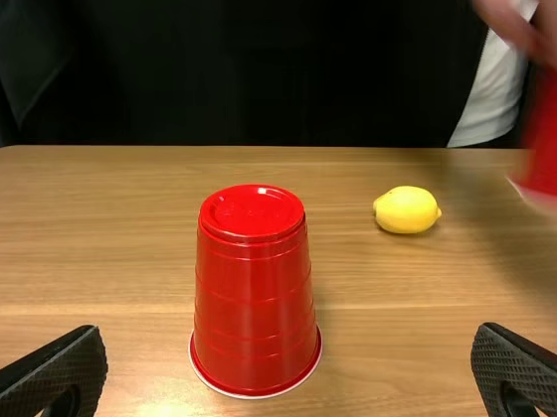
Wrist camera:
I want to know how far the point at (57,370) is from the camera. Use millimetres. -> about 68 mm
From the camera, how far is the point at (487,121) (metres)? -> about 0.651 m
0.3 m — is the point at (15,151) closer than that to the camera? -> nope
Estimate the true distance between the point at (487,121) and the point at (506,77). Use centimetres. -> about 7.3 cm
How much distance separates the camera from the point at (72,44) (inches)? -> about 24.1 in
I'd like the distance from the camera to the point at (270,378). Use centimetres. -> about 24.0 cm
